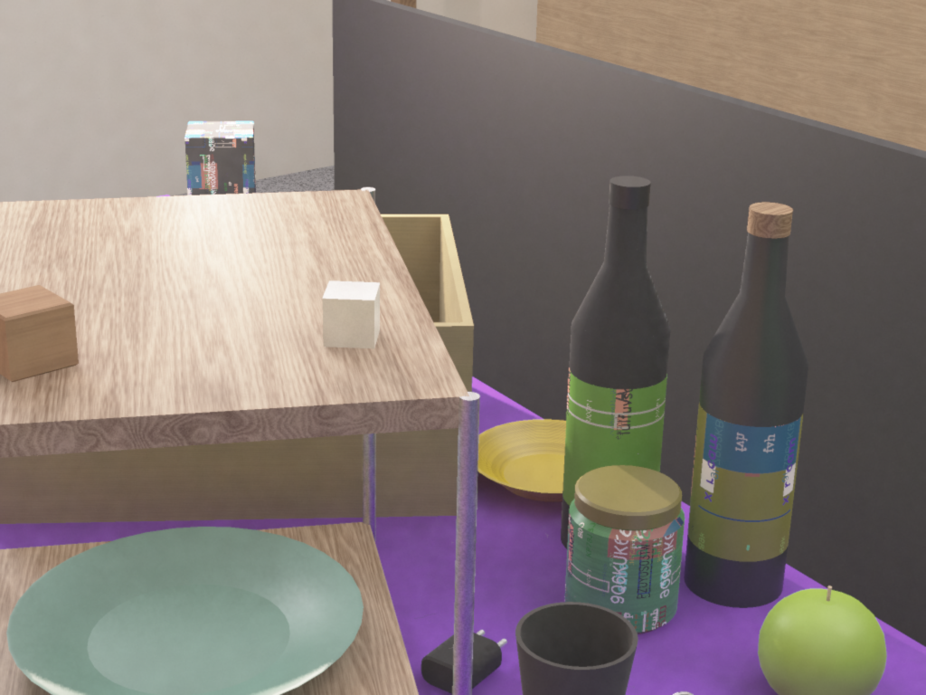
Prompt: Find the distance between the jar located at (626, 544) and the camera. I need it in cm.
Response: 105.8cm

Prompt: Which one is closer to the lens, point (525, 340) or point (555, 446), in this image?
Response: Point (555, 446)

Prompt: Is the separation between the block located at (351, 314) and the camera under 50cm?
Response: Nope

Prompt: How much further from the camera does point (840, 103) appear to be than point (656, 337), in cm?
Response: 346.7cm

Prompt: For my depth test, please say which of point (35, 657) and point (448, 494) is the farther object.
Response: Point (448, 494)

